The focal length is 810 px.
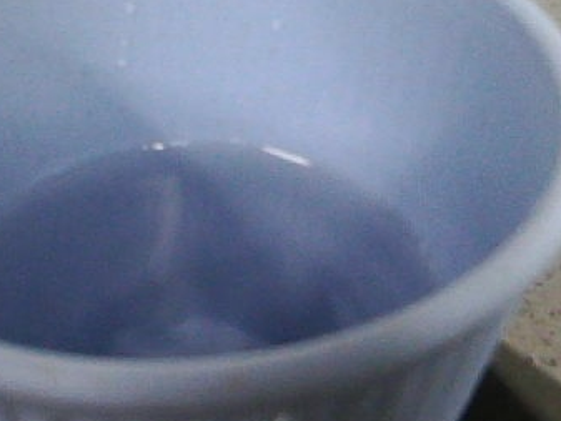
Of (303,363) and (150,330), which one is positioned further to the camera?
(150,330)

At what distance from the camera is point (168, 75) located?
117 mm

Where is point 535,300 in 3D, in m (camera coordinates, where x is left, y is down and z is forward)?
(-0.062, 0.022, 0.210)

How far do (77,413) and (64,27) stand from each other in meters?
0.065

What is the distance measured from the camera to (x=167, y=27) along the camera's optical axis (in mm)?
113

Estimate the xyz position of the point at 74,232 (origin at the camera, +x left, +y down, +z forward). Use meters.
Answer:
(0.030, 0.003, 0.117)

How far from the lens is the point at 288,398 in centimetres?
5.9

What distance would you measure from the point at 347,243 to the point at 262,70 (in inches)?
1.07

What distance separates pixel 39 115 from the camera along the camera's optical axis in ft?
0.363

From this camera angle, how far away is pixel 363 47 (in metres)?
0.107

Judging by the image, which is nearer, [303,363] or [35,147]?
[303,363]

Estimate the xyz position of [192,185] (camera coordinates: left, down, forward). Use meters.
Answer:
(0.013, -0.004, 0.123)

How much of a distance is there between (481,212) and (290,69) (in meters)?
0.035

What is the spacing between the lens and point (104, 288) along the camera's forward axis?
0.119 meters

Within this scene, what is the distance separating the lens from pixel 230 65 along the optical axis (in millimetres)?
116

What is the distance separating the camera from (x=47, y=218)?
0.115 m

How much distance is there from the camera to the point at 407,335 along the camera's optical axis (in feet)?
0.204

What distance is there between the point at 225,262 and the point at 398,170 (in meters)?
0.030

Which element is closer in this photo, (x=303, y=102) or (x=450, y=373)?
(x=450, y=373)

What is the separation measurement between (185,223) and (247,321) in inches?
0.68

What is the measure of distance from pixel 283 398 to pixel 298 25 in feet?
0.210

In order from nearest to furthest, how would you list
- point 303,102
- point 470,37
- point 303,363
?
point 303,363, point 470,37, point 303,102

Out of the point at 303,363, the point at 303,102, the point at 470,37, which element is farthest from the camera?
the point at 303,102
